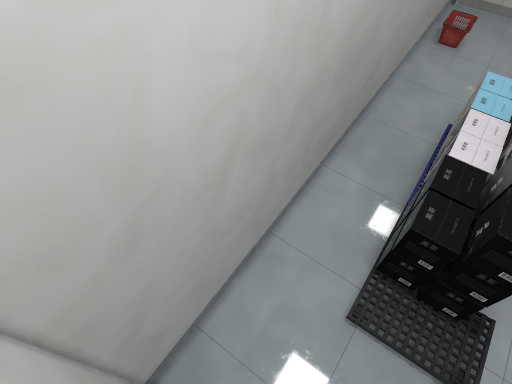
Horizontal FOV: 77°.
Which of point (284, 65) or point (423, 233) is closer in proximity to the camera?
point (284, 65)

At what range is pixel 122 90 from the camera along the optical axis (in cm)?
68.0

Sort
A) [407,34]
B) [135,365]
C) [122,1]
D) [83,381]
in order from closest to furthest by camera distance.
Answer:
[122,1]
[83,381]
[135,365]
[407,34]

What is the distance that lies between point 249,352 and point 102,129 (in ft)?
5.361

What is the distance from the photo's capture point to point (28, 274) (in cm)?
71.2

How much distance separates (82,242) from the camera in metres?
0.803

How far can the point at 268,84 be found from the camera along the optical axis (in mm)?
1214

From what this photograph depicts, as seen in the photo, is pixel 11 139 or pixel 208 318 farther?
pixel 208 318

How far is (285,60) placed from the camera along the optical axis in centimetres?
123.3

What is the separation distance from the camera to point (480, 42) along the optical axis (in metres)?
3.939

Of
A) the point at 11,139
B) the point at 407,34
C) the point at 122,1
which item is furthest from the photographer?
the point at 407,34

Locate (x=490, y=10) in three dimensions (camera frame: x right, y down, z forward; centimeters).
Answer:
(315.3, -244.1, 434.3)

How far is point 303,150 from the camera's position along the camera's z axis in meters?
2.049

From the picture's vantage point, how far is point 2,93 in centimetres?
49.8

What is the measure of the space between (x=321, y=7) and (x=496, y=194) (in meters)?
1.250

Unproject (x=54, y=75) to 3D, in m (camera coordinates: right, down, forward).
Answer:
(-0.343, -0.198, 0.550)

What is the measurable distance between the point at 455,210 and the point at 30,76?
74.76 inches

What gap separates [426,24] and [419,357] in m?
3.602

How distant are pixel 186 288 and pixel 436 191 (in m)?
1.452

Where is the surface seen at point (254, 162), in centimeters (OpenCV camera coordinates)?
(-0.7, -13.5, 147.4)

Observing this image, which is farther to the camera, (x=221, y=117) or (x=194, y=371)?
(x=194, y=371)

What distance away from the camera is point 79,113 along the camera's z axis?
62.3 cm

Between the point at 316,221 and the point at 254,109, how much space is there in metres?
1.387
